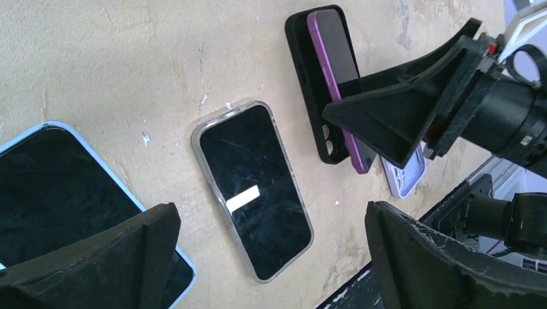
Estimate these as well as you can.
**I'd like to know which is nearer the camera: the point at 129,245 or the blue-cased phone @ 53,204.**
the point at 129,245

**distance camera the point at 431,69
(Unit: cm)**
about 21.5 centimeters

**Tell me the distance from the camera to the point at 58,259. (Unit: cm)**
about 8.7 centimeters

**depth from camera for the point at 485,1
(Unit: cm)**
about 56.1 centimeters

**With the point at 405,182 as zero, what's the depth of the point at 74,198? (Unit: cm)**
about -22.9 centimeters

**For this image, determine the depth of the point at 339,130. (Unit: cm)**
about 34.2 centimeters

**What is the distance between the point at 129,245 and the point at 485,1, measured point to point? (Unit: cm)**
about 67.9 centimeters

